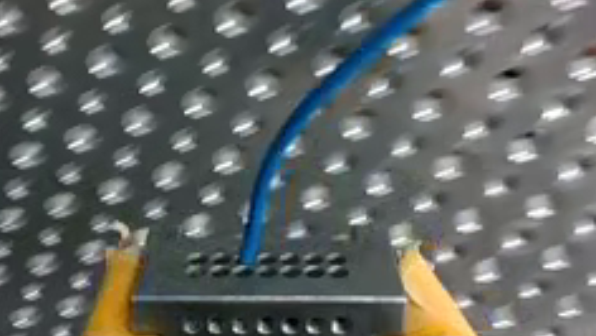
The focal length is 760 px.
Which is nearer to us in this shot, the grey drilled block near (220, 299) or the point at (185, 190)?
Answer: It's the grey drilled block near (220, 299).
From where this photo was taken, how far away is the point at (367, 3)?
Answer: I'd say 192 millimetres.
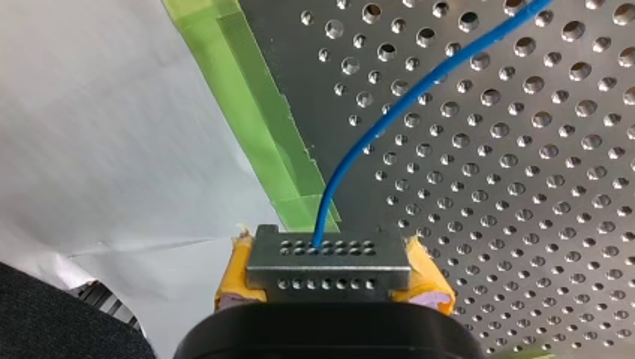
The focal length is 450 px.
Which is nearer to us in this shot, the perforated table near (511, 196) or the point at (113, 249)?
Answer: It's the perforated table near (511, 196).
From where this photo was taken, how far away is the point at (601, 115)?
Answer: I'd say 221 millimetres.
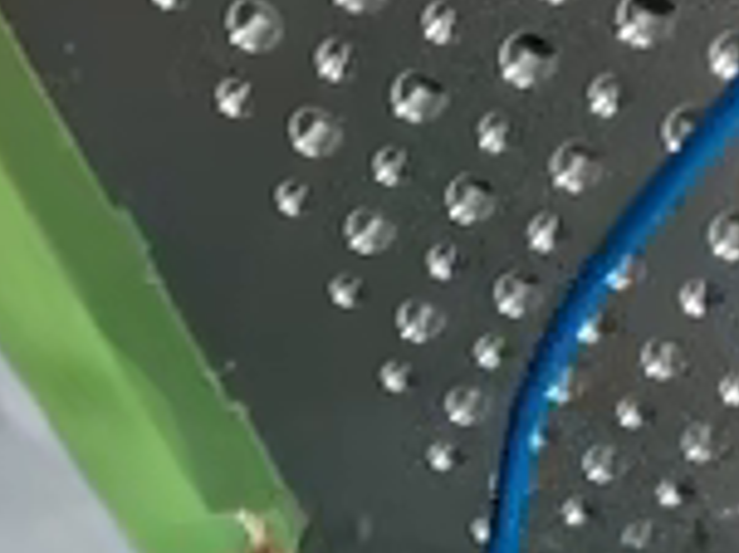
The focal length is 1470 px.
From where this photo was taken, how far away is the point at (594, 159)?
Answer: I'd say 244 millimetres.
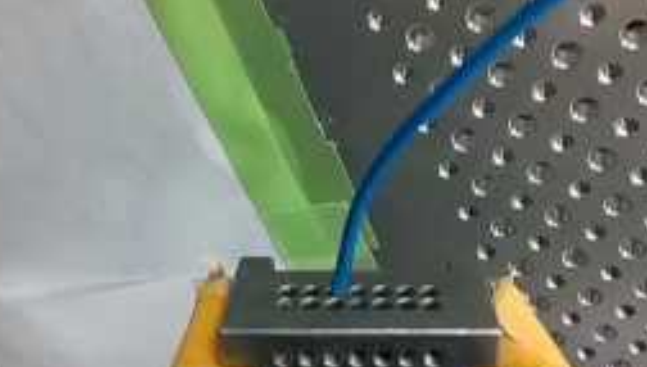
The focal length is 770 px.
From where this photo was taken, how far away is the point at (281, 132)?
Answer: I'd say 282 millimetres.
